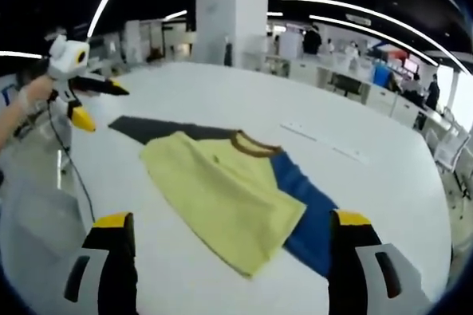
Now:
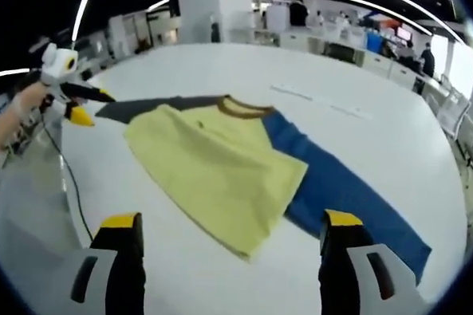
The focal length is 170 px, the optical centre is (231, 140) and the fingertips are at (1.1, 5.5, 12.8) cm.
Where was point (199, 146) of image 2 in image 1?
[214, 179]
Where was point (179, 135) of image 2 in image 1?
[196, 167]
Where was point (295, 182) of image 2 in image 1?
[294, 220]
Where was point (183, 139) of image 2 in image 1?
[199, 170]
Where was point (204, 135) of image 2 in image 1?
[219, 170]
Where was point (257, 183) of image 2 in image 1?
[262, 219]
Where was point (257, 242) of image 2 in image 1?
[258, 265]
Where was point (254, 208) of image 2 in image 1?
[257, 239]
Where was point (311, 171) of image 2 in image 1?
[309, 211]
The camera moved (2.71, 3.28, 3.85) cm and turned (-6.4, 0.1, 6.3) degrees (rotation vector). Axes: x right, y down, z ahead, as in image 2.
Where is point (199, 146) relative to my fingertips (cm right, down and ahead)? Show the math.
Same point in image 1: (214, 179)
Lens distortion: small
Corrected for the turn = (214, 179) rotated by (6.4, -0.1, -6.3) degrees = (217, 161)
Shift in x = 217 - 199 = 18 px
Pixels from centre = 217 - 231 = -14 px
Depth = (focal length * move right - pixels from centre * move ahead) / shift = (170 * 2.71 - (-14) * 3.85) / 18 = (460.7 - (-53.9)) / 18 = 514.6 / 18 = 28.6 cm
Right of the camera = (x - centre x) * depth / focal length = (199 - 231) * 28.6 / 170 = -5.4 cm
Down from the camera = (y - centre y) * depth / focal length = (146 - 140) * 28.6 / 170 = 1.0 cm
From the fingertips = (right, down, depth) - fingertips = (-5.4, 1.0, 28.6) - (1.1, 5.5, 12.8) = (-6.5, -4.5, 15.8) cm
Between the fingers? no
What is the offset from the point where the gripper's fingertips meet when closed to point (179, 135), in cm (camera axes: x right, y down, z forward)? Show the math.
Same point in image 1: (196, 167)
Lens distortion: small
Corrected for the turn = (196, 167) rotated by (6.4, -0.1, -6.3) degrees = (198, 151)
Shift in x = 198 - 179 = 19 px
Pixels from centre = 198 - 231 = -33 px
Depth = (focal length * move right - pixels from centre * move ahead) / shift = (170 * 2.71 - (-33) * 3.85) / 19 = (460.7 - (-127.05)) / 19 = 587.75 / 19 = 30.9 cm
Right of the camera: about -9.7 cm
Down from the camera: about -0.9 cm
From the fingertips = (right, down, depth) - fingertips = (-9.7, -0.9, 30.9) - (1.1, 5.5, 12.8) = (-10.8, -6.4, 18.1) cm
Between the fingers? no
